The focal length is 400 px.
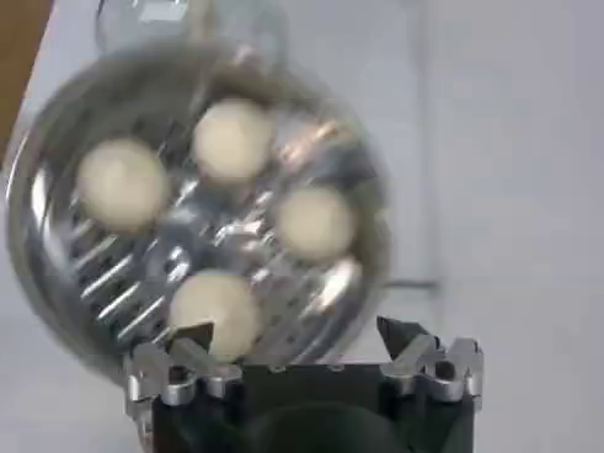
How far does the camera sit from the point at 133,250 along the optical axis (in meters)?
0.343

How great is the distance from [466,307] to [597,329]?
235 millimetres

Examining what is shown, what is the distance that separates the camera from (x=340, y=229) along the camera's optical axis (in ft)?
1.195

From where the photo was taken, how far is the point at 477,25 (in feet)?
2.637

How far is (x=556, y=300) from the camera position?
64.1cm

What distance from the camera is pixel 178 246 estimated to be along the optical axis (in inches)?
13.99

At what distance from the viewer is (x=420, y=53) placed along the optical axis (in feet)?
2.444

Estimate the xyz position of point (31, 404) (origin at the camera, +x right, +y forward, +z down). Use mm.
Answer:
(-288, 403, 189)

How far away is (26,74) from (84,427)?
1.293 metres

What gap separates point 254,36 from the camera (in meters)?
0.647

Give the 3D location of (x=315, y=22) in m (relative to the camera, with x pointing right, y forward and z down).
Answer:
(0.022, 0.695, -0.350)

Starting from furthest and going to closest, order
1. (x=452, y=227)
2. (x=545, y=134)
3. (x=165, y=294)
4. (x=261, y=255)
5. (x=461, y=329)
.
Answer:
(x=545, y=134) → (x=452, y=227) → (x=461, y=329) → (x=261, y=255) → (x=165, y=294)

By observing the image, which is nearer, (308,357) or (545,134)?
(308,357)

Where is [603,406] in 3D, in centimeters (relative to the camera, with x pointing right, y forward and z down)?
(43.6, 59.8, 26.1)

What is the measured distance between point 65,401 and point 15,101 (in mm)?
1190

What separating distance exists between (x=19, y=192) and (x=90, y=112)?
99mm

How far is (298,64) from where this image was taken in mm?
653

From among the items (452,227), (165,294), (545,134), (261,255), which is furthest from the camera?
(545,134)

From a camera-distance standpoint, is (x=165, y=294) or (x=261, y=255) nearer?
(x=165, y=294)

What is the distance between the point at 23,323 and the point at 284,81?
0.385 m

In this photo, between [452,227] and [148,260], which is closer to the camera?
[148,260]

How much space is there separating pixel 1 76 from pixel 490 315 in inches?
59.84

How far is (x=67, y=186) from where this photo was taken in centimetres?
33.9
